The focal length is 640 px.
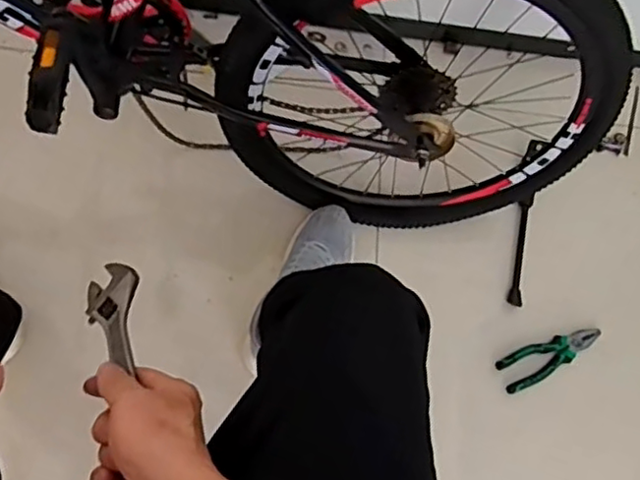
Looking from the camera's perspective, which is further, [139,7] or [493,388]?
[493,388]

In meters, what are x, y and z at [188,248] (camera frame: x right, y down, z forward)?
(-0.252, 0.016, 1.244)

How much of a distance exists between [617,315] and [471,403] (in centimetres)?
28.3

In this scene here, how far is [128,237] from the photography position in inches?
47.03

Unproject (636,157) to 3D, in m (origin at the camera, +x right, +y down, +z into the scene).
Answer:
(0.568, -0.147, 1.131)

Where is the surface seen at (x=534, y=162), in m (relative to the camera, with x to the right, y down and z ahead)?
(0.320, -0.115, 0.948)

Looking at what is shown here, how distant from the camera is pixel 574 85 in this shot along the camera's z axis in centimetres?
81.9

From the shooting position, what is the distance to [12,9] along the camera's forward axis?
67.2 centimetres

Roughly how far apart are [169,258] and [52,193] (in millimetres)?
234

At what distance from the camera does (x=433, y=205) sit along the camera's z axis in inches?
40.59

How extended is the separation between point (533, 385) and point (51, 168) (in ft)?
2.90

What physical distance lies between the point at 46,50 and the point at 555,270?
823mm

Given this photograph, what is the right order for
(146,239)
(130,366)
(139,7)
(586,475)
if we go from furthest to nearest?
(146,239) → (586,475) → (139,7) → (130,366)

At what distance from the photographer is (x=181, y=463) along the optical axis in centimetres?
41.7

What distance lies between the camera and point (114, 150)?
45.47 inches

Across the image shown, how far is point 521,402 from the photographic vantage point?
3.291ft

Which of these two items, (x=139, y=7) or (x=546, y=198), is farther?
(x=546, y=198)

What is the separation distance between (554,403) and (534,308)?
0.500 ft

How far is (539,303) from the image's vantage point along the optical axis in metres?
1.04

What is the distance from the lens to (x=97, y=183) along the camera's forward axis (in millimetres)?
1166

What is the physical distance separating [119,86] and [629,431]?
0.90 metres

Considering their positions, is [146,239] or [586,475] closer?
[586,475]

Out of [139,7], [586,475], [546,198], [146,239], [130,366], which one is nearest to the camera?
[130,366]
